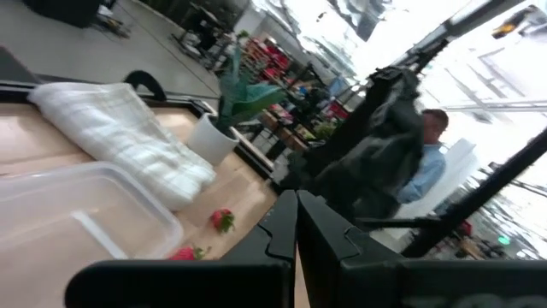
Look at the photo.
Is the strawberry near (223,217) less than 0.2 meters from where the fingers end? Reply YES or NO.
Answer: NO
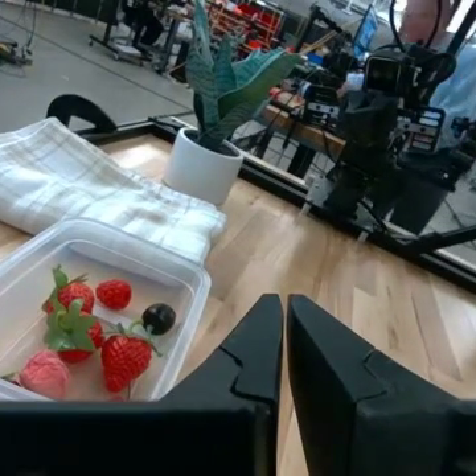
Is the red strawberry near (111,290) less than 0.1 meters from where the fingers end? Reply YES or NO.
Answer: NO
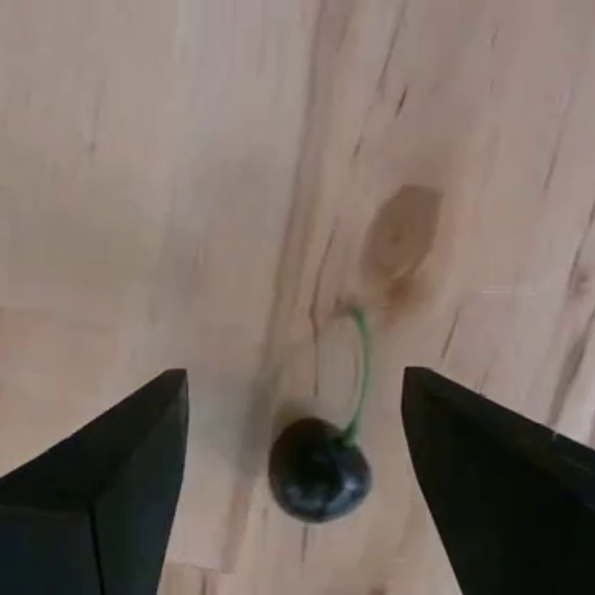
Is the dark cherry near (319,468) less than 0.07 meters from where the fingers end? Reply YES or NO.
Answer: YES
